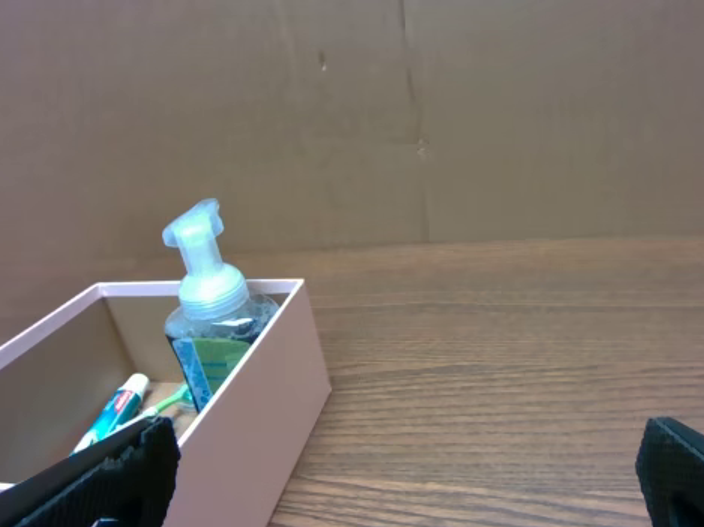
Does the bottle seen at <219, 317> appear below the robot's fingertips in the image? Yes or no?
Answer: No
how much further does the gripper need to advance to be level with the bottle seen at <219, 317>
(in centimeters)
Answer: Approximately 19.8 centimeters
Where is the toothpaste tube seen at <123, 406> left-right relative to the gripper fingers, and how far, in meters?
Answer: Left: 0.221 meters
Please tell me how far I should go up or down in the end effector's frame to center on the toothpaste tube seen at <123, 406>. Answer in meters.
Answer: Down: 0.188 meters
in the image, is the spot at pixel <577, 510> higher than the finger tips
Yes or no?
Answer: No
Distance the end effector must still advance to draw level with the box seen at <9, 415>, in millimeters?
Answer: Approximately 182 millimeters
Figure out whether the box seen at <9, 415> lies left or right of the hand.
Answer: Left
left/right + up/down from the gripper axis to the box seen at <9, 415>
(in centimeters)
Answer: Left: 26.6 centimeters, then down: 15.5 centimeters
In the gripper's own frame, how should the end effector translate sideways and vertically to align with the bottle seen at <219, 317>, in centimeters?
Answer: Left: 11.7 centimeters, then down: 8.7 centimeters
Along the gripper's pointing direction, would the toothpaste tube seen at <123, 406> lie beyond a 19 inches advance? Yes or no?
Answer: No
